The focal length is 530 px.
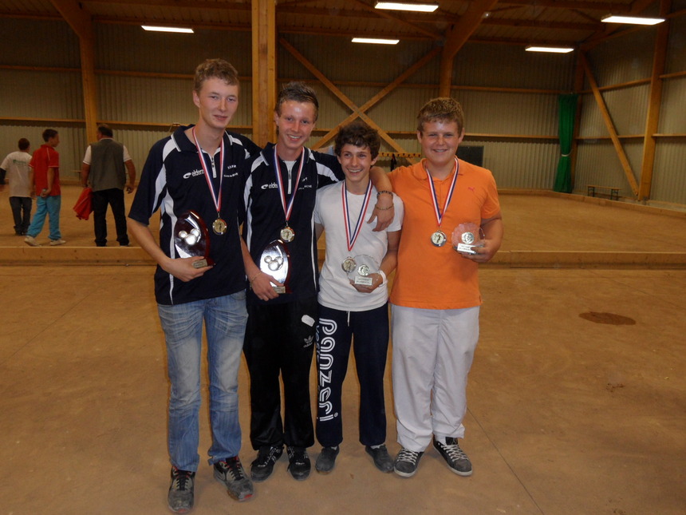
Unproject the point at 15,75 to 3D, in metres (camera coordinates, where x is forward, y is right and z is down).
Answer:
(17.44, -10.79, -6.00)

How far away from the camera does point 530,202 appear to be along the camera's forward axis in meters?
16.4

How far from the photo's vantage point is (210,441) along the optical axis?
9.32 feet

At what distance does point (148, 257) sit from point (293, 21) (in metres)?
13.0

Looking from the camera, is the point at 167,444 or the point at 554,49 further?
the point at 554,49

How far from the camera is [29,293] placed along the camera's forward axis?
551 centimetres

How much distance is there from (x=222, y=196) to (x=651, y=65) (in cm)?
1751

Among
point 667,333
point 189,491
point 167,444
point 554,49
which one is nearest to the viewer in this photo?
point 189,491

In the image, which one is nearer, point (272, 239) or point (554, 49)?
point (272, 239)

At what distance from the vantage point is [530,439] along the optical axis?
2904 millimetres

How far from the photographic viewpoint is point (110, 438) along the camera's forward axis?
2.81 metres

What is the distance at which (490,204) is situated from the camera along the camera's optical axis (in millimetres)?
2549

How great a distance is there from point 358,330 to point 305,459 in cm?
68

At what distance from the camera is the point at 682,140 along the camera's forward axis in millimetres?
14500

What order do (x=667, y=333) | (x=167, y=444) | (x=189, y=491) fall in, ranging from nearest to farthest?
(x=189, y=491)
(x=167, y=444)
(x=667, y=333)

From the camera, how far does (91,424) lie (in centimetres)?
296

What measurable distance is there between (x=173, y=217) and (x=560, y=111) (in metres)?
19.9

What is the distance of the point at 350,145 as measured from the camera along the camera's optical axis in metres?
2.34

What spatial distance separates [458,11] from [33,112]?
14289 millimetres

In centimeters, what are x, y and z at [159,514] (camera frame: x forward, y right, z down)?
(223, -78, 108)

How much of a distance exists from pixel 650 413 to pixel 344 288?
2.18 meters

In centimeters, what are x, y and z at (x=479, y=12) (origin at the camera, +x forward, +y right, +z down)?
(1488, 382, -689)
